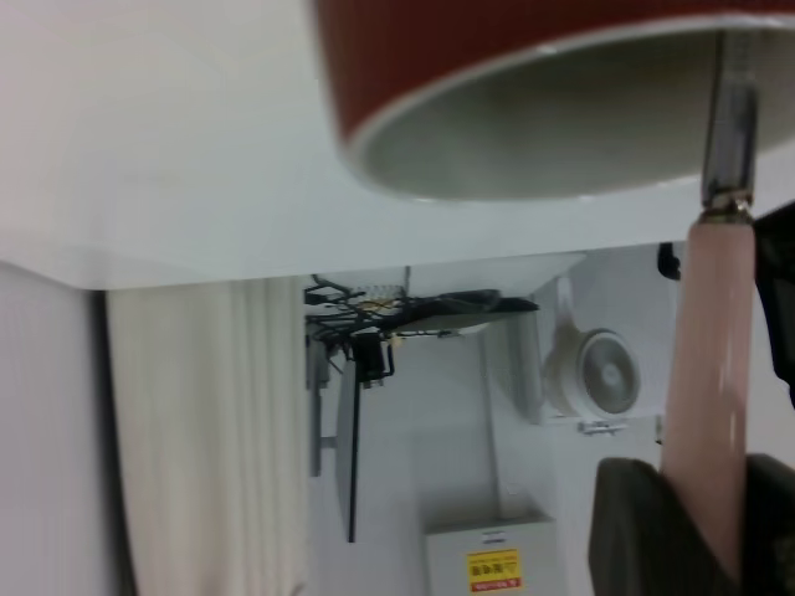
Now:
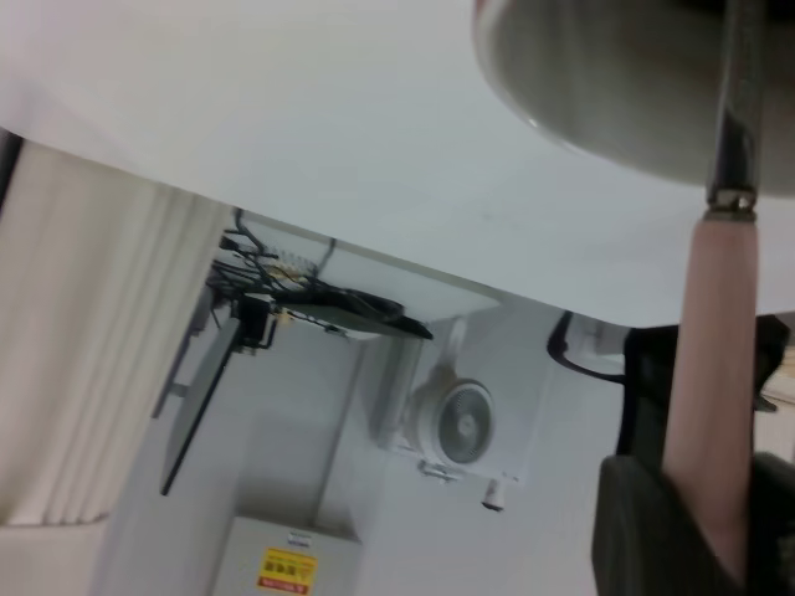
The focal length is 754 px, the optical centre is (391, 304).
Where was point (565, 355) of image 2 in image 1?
[680, 270]
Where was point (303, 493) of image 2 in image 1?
[480, 492]
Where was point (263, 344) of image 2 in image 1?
[387, 371]
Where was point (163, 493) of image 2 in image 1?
[350, 541]
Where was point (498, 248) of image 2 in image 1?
[549, 220]
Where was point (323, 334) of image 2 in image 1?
[438, 340]
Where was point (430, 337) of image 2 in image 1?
[536, 307]
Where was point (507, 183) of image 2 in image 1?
hidden
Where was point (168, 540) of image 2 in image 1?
[374, 579]
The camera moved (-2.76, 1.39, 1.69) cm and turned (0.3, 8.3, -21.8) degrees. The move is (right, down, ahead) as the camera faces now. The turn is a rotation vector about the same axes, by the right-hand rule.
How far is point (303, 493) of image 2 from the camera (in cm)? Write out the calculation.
Same point in image 1: (480, 492)
Lens distortion: small
Without the rotation = (480, 492) rotated by (-0.3, -8.3, 21.8) degrees = (296, 495)
Disparity in x = 296 − 303 = -7 px, too small to triangulate
Depth by eye ≈ 223.3 cm
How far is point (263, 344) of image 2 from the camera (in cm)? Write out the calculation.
Same point in image 1: (387, 371)
Lens distortion: small
Without the rotation = (387, 371) rotated by (-0.3, -8.3, 21.8) degrees = (254, 349)
Disparity in x = 254 − 263 = -9 px, too small to triangulate
Depth by eye ≈ 184.3 cm
